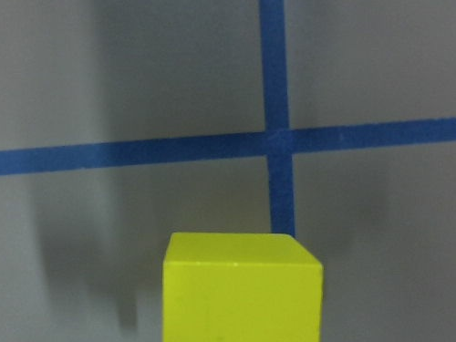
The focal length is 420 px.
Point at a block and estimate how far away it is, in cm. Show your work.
Pixel: (243, 293)
Edges: (163, 323), (319, 326)
Size in the image = sqrt((319 - 163)^2 + (326 - 323)^2) = 156 px
Real size: about 4.9 cm
Depth = focal length * real size / size in the image = 420 * 4.9 / 156 = 13.2 cm
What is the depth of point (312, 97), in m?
0.172
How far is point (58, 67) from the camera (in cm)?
16.8
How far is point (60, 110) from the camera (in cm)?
17.1
